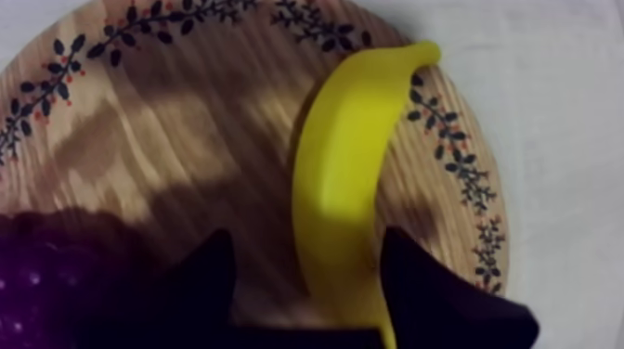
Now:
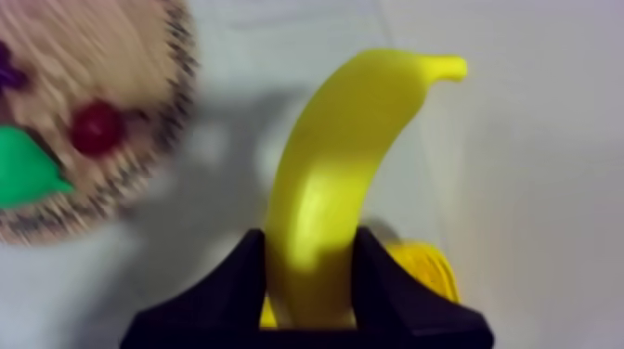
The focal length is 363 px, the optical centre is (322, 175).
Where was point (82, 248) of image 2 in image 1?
out of view
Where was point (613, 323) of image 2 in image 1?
out of view
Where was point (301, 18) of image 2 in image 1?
[592, 228]
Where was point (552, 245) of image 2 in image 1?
out of view
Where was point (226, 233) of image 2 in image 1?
out of view
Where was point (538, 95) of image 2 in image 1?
out of view
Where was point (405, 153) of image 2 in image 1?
out of view
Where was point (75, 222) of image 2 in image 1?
out of view
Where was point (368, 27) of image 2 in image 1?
out of view
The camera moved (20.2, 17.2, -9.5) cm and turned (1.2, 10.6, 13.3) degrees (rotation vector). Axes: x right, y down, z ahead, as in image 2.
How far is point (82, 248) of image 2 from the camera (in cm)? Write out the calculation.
Same point in image 1: out of view, so can't triangulate
Depth ≈ 26.0 cm
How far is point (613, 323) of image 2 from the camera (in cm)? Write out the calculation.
Same point in image 1: out of view, so can't triangulate
Depth ≈ 30.2 cm
